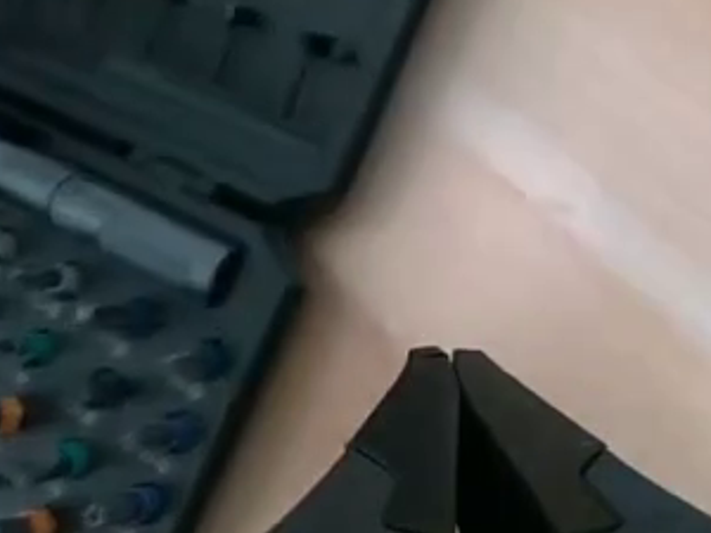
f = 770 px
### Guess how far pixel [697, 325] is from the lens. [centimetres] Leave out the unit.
13.2

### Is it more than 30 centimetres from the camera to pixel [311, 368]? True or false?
False

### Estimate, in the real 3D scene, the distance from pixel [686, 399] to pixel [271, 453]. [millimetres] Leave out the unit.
79

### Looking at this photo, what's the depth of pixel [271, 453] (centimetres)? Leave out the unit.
15.5

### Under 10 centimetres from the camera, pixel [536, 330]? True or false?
False

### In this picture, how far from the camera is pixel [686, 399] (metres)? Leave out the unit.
0.132

